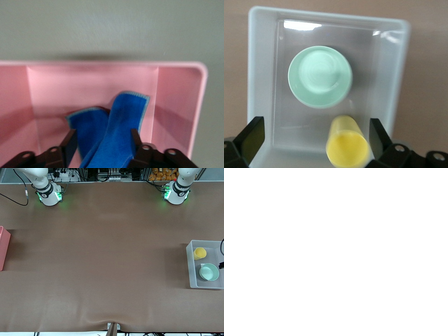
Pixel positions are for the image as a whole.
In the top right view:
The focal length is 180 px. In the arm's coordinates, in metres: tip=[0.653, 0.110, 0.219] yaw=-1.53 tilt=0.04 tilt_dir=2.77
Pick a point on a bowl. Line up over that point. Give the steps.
Bowl: pixel (320, 76)
Going straight down, the gripper lands at: (325, 76)
Gap right in the picture: about -0.012 m
Gap up in the picture: about -0.001 m
Picture right, in the arm's axes = (cos(yaw), sin(yaw)) = (cos(-1.53), sin(-1.53)) = (0.041, -0.999)
Picture up, in the arm's axes = (-sin(yaw), cos(yaw)) = (0.999, 0.041)
Move = gap right * picture right + gap up * picture up = -0.012 * (0.041, -0.999) + (-0.001) * (0.999, 0.041) = (-0.001, 0.012) m
New position = tip + move = (0.653, 0.110) + (-0.001, 0.012) = (0.652, 0.122) m
Length of the move = sqrt((-0.001)^2 + 0.012^2) = 0.012 m
Lined up to begin with (within 0.02 m)? 0.012 < 0.02, so yes
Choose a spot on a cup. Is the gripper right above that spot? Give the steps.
Cup: pixel (346, 145)
Going straight down, the gripper lands at: (325, 76)
Gap right in the picture: about 0.040 m
Gap up in the picture: about -0.130 m
Picture right, in the arm's axes = (cos(yaw), sin(yaw)) = (cos(-1.53), sin(-1.53)) = (0.041, -0.999)
Picture up, in the arm's axes = (-sin(yaw), cos(yaw)) = (0.999, 0.041)
Move = gap right * picture right + gap up * picture up = 0.040 * (0.041, -0.999) + (-0.130) * (0.999, 0.041) = (-0.128, -0.045) m
New position = tip + move = (0.653, 0.110) + (-0.128, -0.045) = (0.525, 0.065) m
Length of the move = sqrt((-0.128)^2 + (-0.045)^2) = 0.136 m
Lined up (within 0.02 m)? 0.136 >= 0.02, so no
